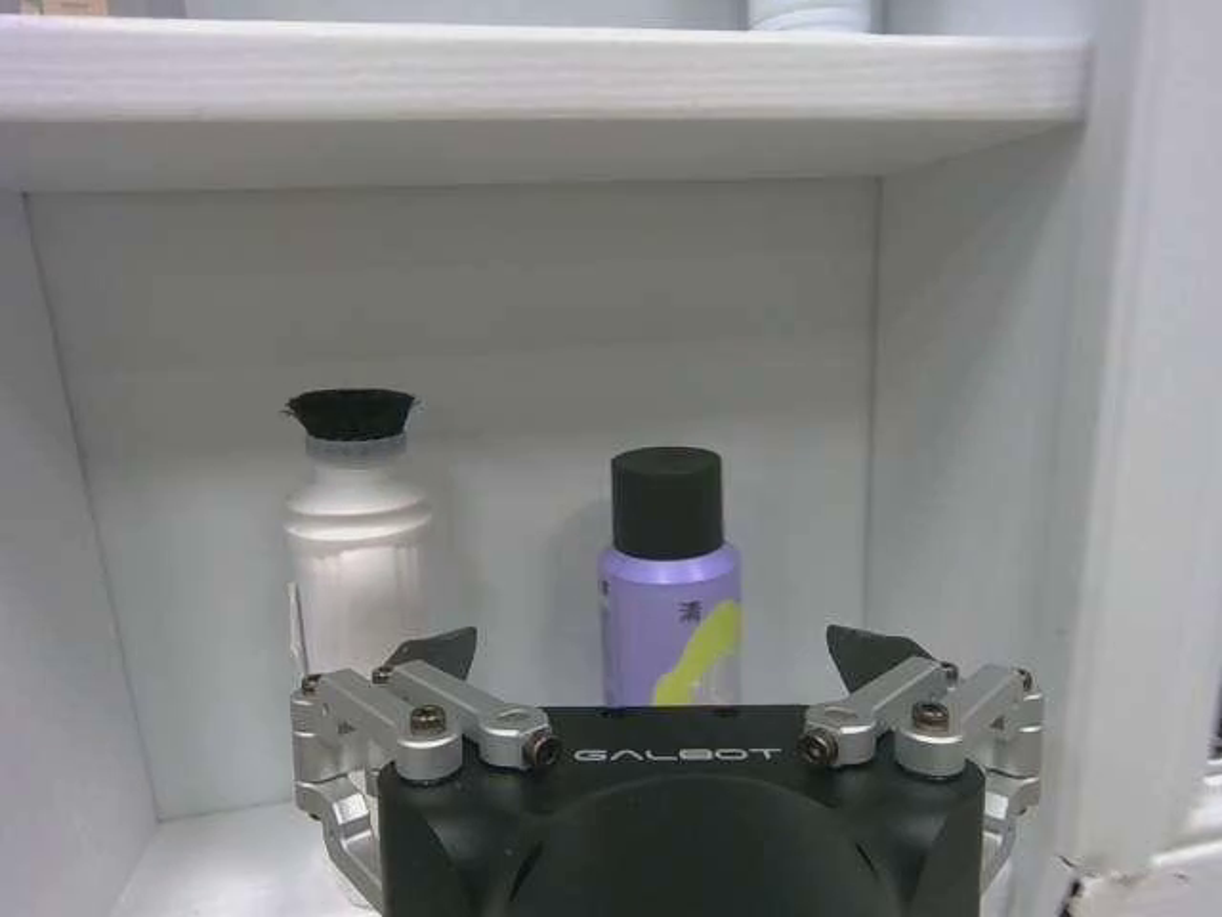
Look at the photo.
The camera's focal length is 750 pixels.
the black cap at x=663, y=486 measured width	3.1 cm
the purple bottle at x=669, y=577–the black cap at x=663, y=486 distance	2.7 cm
